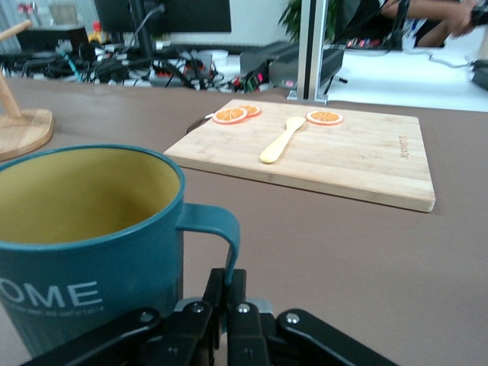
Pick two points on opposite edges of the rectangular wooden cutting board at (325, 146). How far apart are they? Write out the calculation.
Actual size ≈ 32.1 cm
Edges: (204, 124), (427, 166)
Apparent size = √((427 - 204)² + (166 - 124)²) = 227 px
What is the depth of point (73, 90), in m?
0.748
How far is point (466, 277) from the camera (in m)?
0.241
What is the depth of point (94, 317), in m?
0.113
